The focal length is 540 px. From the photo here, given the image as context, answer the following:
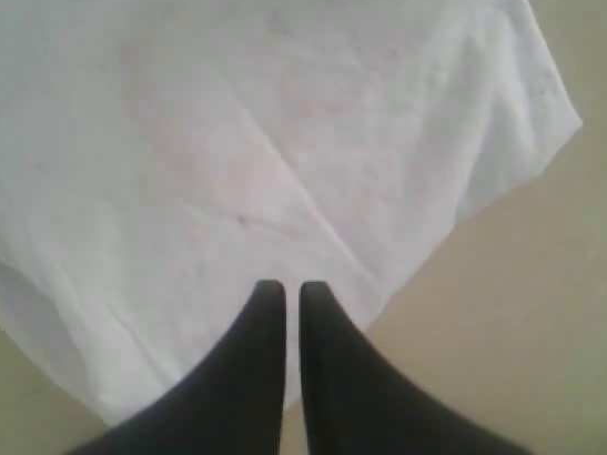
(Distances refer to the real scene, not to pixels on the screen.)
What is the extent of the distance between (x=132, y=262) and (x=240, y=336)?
0.440 ft

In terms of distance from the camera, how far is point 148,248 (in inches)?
8.44

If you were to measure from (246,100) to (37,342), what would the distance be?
123mm

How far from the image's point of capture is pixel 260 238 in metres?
0.23

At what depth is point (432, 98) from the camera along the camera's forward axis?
247 mm

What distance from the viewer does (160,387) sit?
0.721 ft

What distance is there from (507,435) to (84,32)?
0.26 metres

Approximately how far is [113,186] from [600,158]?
0.758 ft

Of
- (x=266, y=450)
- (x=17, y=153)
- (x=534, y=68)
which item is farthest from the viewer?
(x=534, y=68)

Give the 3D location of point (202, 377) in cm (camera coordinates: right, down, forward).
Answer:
(-1.4, 2.1, 7.8)

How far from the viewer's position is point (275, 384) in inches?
3.61

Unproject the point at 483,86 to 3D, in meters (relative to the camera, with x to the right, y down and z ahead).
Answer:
(0.083, -0.065, 0.254)

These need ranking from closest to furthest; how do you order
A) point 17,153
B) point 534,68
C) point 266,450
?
point 266,450 < point 17,153 < point 534,68

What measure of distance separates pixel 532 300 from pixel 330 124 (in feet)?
0.43

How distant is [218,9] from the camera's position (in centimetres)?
21.8

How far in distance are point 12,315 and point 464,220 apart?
0.632 ft

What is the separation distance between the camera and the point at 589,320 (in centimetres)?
28.0

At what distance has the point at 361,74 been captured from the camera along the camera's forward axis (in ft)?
0.78

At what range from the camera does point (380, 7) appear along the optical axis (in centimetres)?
23.8

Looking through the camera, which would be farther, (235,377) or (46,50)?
(46,50)

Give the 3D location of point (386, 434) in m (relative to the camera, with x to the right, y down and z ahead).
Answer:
(0.009, 0.023, 0.062)

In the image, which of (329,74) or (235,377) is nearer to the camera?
(235,377)

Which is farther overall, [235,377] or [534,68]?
[534,68]
